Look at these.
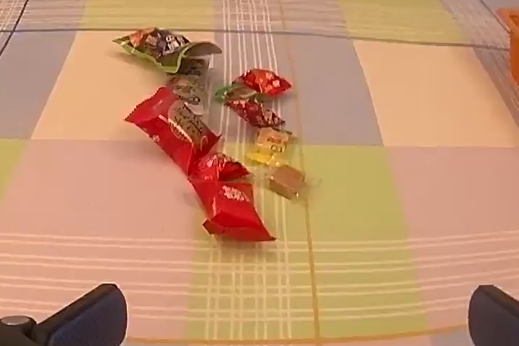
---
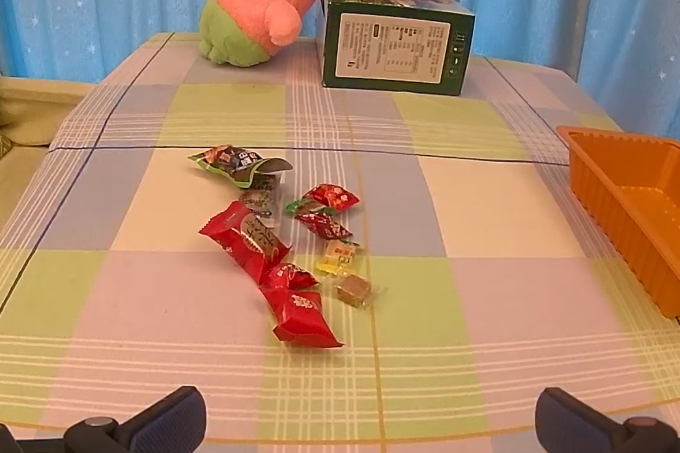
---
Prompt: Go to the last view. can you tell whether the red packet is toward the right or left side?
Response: Left

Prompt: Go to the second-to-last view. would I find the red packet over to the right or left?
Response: Left

